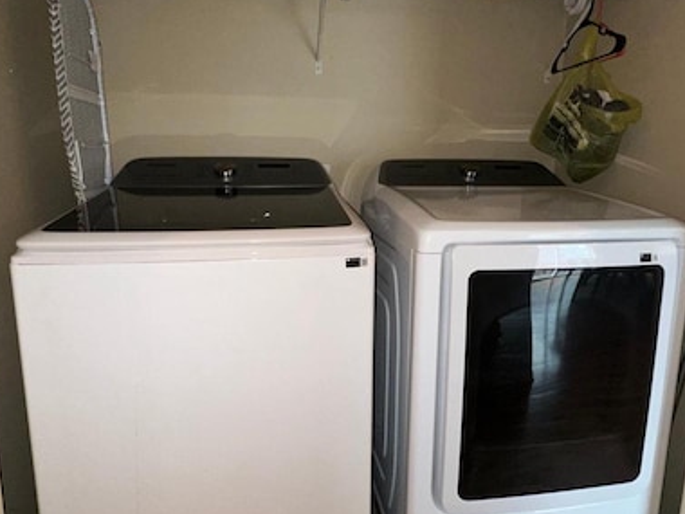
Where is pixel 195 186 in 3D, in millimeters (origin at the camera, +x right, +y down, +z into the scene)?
(-432, -211, 1565)

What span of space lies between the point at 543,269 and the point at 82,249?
0.99 metres

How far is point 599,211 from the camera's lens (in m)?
1.39

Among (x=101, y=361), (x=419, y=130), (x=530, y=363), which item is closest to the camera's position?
(x=101, y=361)

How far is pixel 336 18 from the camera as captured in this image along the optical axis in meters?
1.80

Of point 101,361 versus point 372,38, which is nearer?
point 101,361

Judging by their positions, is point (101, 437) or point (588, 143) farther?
point (588, 143)

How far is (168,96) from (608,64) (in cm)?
150

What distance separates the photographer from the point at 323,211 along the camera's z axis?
129cm

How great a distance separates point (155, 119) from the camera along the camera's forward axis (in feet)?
5.86

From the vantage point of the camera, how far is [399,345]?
4.42 ft

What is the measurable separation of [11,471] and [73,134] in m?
0.88

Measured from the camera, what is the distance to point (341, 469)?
1.25 meters

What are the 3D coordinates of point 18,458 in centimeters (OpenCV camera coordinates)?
(-85, 53, 143)

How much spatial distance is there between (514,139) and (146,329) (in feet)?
5.12

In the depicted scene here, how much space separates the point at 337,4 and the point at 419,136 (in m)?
0.54

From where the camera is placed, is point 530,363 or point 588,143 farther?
point 588,143

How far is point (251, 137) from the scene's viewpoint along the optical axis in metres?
1.85

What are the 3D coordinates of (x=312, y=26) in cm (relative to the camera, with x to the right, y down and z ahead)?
(-10, -80, 179)

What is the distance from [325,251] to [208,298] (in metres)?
0.26

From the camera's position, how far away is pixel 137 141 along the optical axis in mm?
1796

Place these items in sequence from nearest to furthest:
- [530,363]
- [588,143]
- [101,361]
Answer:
[101,361] < [530,363] < [588,143]

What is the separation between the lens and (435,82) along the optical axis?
193cm
